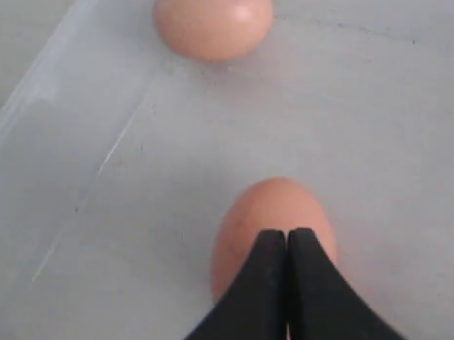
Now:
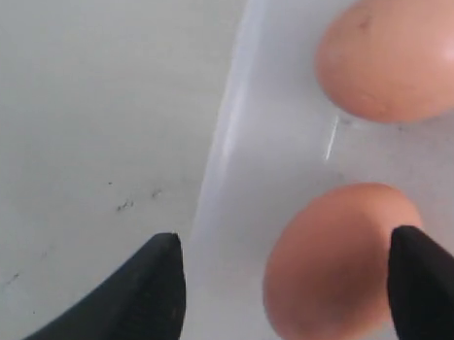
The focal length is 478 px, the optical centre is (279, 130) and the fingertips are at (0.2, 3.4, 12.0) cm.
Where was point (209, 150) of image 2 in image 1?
[37, 54]
